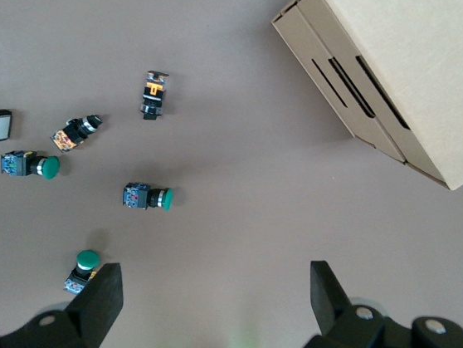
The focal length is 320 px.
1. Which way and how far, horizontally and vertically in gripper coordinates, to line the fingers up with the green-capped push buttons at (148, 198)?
left by 136mm; down by 66mm
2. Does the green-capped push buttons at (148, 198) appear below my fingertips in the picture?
no
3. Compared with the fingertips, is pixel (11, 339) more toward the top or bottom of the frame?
bottom
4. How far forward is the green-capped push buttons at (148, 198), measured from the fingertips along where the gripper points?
378mm
